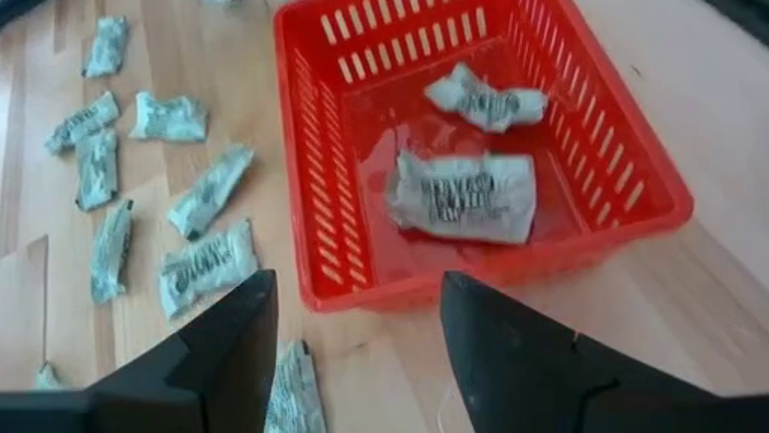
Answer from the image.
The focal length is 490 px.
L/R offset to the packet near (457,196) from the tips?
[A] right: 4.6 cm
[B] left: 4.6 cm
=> [A]
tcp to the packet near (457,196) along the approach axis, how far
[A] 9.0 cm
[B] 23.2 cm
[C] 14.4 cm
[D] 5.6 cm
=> [A]
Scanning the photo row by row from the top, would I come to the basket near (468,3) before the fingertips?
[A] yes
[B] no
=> [A]
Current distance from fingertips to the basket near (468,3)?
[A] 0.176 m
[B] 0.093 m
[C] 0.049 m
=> [A]
